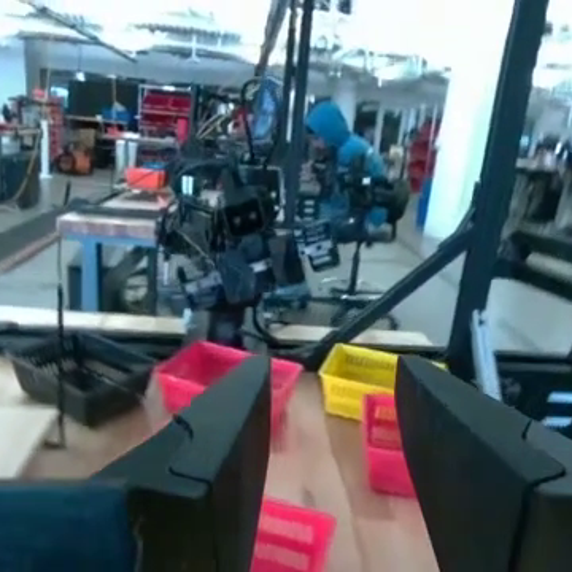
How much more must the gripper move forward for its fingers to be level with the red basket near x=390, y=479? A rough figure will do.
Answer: 13 in
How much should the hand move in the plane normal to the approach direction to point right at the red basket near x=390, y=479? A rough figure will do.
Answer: 3 in right / 12 in down
